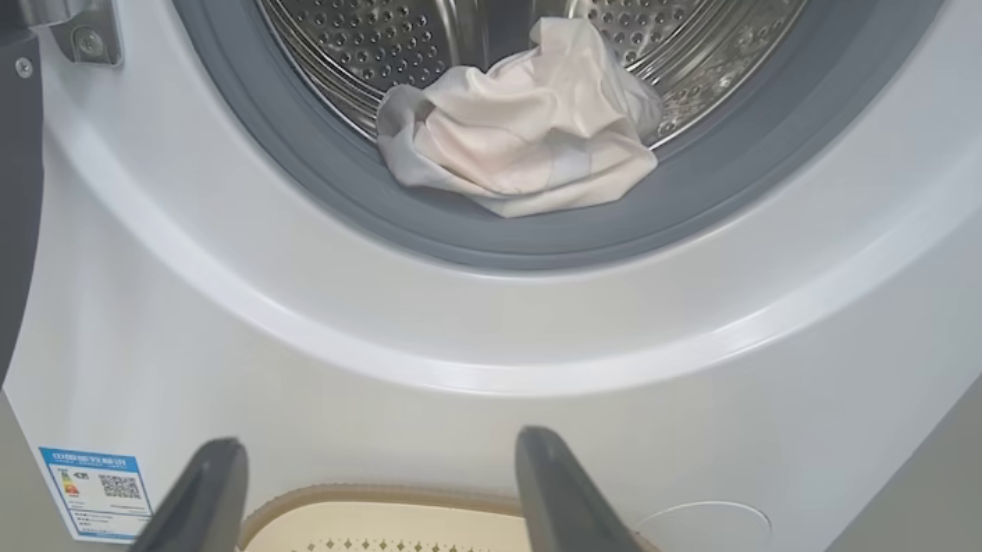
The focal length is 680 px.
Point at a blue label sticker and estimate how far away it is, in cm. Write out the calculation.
Position in the image: (100, 487)
Edge pixels: (56, 494), (145, 494)
Apparent size = 145 - 56 = 89 px
Physical size ≈ 6.2 cm
Distance from the camera = focal length · physical size / apparent size = 680 · 6.2 / 89 = 47.4 cm
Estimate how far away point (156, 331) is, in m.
0.355
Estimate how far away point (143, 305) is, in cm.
34.3
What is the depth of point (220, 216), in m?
0.329
